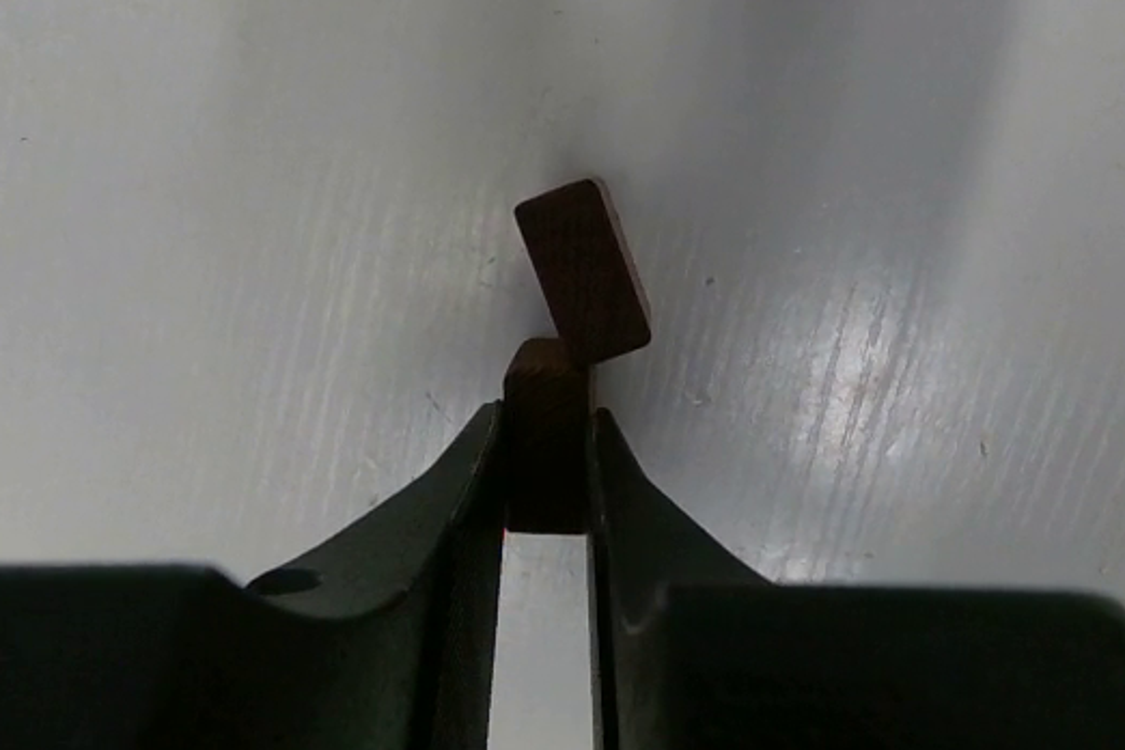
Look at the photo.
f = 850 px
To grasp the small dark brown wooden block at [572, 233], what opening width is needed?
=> 15 mm
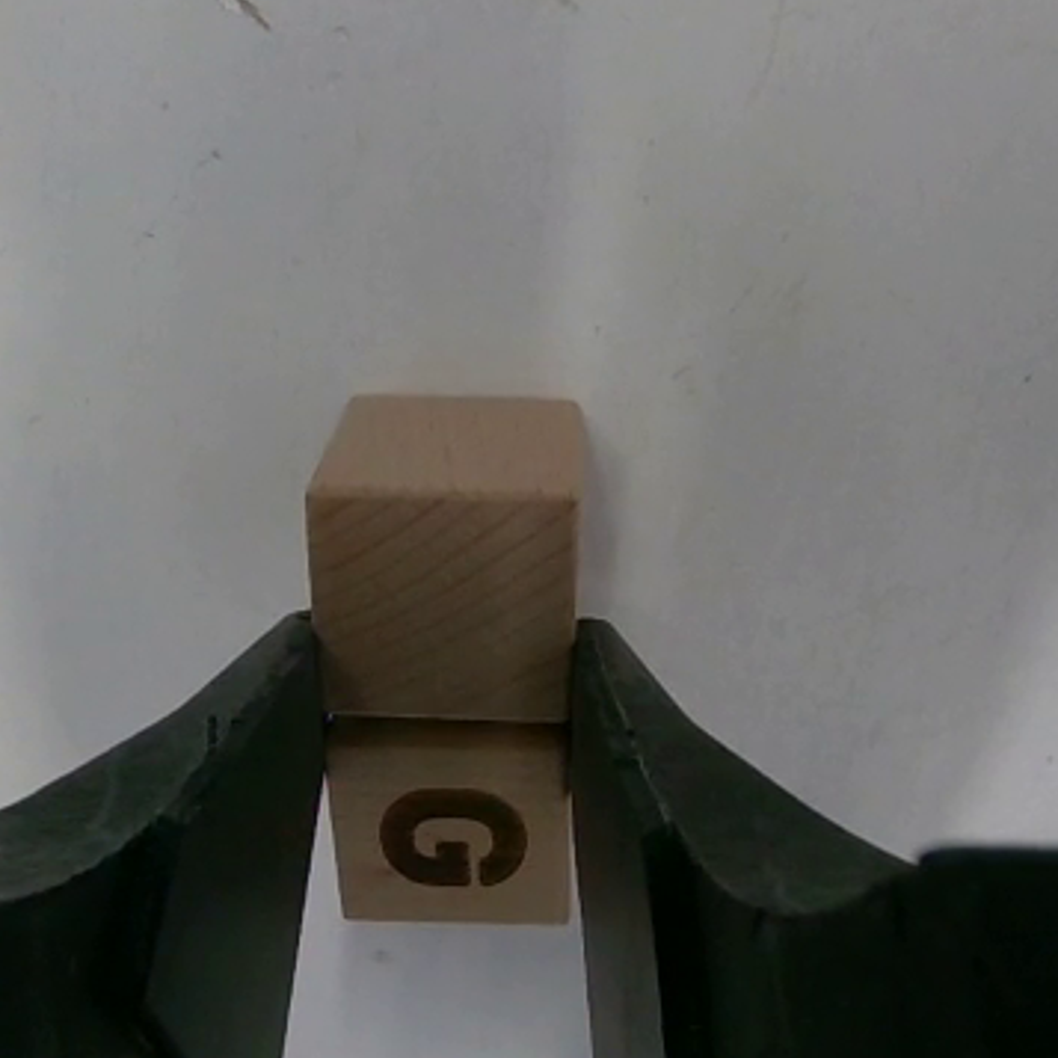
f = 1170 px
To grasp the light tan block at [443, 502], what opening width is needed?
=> 29 mm
